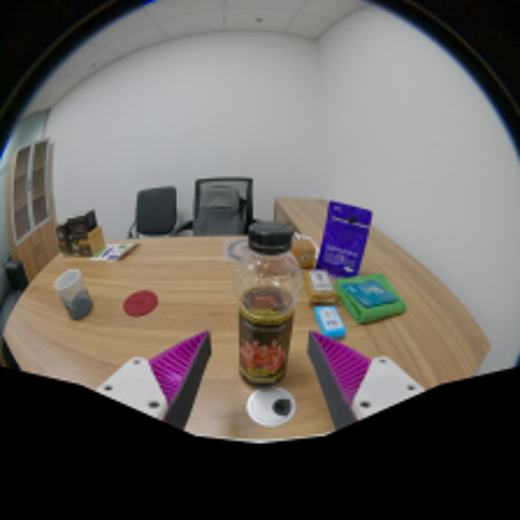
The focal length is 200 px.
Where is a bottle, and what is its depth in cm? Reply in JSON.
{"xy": [268, 277], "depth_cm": 18.5}
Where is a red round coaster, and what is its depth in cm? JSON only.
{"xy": [142, 302], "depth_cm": 40.3}
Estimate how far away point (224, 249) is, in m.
0.664
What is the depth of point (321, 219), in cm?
103.0
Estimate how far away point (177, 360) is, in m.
0.102
